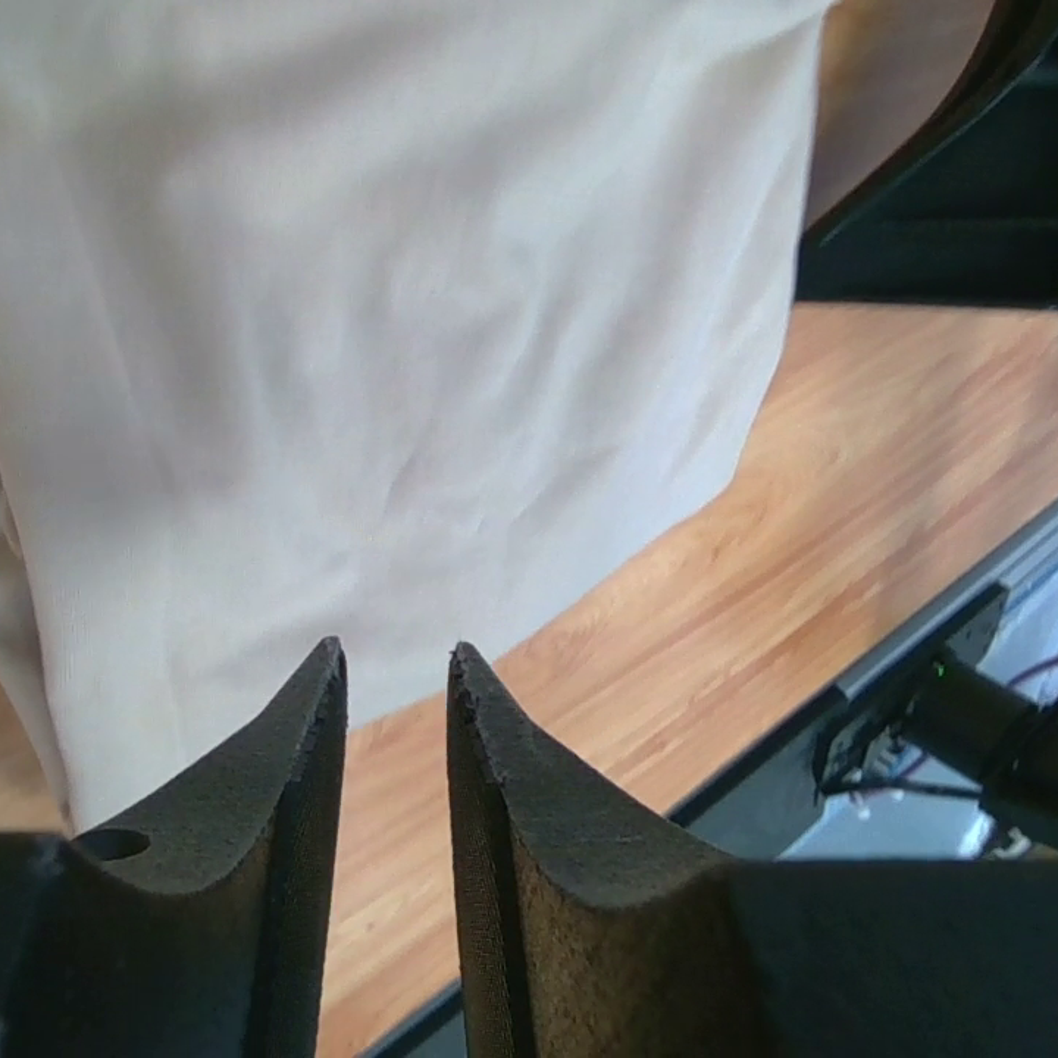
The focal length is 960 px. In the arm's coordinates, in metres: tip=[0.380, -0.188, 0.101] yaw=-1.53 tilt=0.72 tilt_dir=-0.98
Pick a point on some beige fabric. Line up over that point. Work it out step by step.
Beige fabric: at (304, 274)
Going straight down, the gripper lands at: (196, 491)
Gap right in the picture ≈ 0.029 m
Gap up in the picture ≈ 0.041 m
Picture right, in the arm's axes = (cos(yaw), sin(yaw)) = (cos(-1.53), sin(-1.53)) = (0.041, -0.999)
Picture up, in the arm's axes = (-sin(yaw), cos(yaw)) = (0.999, 0.041)
Move = gap right × picture right + gap up × picture up = 0.029 × (0.041, -0.999) + 0.041 × (0.999, 0.041) = (0.042, -0.027) m
New position = tip + move = (0.380, -0.188) + (0.042, -0.027) = (0.422, -0.215) m
Length of the move = √(0.042² + (-0.027)²) = 0.050 m
Lined up to begin with (within 0.02 m)? 0.050 ≥ 0.02, so no
